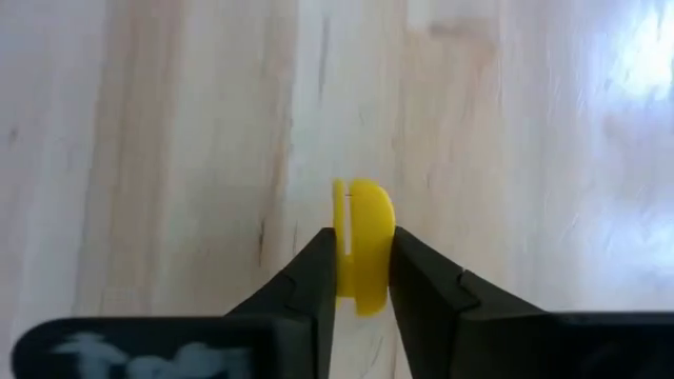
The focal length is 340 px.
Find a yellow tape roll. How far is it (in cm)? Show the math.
Position in the image: (362, 247)
Edges: (364, 179), (364, 316)
Span in the image = 316 - 179 = 137 px
Physical span ~ 4.1 cm
Distance = focal length * physical span / span in the image = 340 * 4.1 / 137 = 10.2 cm
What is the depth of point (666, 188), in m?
0.152
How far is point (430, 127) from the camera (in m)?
0.141
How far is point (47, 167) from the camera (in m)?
0.121
